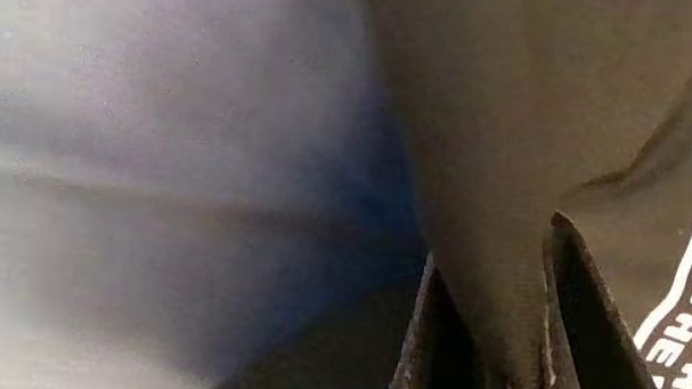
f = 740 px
When you look at this photo, can you tell me which of the two, the point at [3, 278] or the point at [657, 197], is positioned farther away from the camera that took it?
point at [657, 197]

camera to the point at [187, 187] distance pls
[cm] Number only.
16.5

does the black T-shirt located at [570, 55] sit further than 20 cm away from the lens
No.

How far off is the point at [662, 294] from whoever took this picture (cm)? Number only.
19.8

What's the distance from my viewpoint to the point at [262, 168] (cm)? Number only.
17.1

Measure how far the black T-shirt located at [570, 55] and the point at [133, 246] are from each other. [cm] Number only.
10.8

How far is the point at [262, 168] located from the point at [662, 294] (cm)? Number only.
11.7

